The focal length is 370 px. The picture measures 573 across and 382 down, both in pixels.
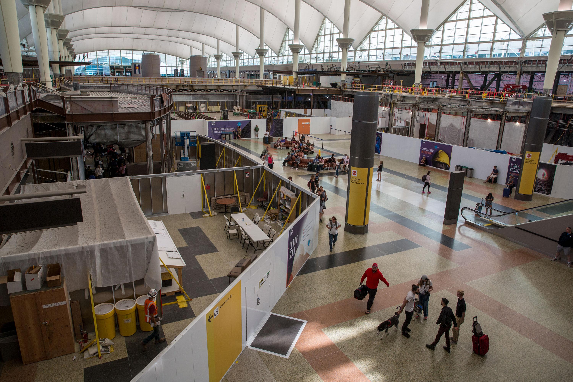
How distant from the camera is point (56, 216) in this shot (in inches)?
246

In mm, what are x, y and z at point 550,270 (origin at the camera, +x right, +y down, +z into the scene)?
(8776, 2646, 12117)

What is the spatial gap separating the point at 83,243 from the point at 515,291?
11.7 meters

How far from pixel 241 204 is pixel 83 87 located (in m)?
37.7

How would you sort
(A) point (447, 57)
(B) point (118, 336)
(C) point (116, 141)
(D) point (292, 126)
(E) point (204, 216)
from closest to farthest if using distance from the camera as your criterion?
(B) point (118, 336) → (E) point (204, 216) → (C) point (116, 141) → (D) point (292, 126) → (A) point (447, 57)

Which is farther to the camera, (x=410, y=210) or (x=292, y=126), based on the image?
(x=292, y=126)

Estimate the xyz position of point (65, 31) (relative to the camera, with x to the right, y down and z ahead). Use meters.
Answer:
(-32.74, -23.59, 54.03)

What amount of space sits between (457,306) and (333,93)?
49.6 m

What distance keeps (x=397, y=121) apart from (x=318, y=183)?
99.9ft

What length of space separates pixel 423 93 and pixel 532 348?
112ft

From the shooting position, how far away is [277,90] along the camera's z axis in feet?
203

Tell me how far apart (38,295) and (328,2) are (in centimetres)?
6274

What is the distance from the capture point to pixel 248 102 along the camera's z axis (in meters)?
65.9

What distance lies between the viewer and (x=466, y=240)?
47.1 ft

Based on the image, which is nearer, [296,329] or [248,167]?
[296,329]

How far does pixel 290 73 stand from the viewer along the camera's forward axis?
66375 mm

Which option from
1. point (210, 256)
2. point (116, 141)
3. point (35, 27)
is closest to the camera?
point (210, 256)

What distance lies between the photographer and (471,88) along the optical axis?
4872cm

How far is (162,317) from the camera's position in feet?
30.1

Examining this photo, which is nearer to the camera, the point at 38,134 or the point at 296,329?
the point at 296,329

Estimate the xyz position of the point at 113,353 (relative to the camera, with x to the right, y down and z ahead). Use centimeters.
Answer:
(-375, 351, 791)

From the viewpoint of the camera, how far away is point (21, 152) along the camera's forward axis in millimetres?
12094

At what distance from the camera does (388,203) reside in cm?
1878
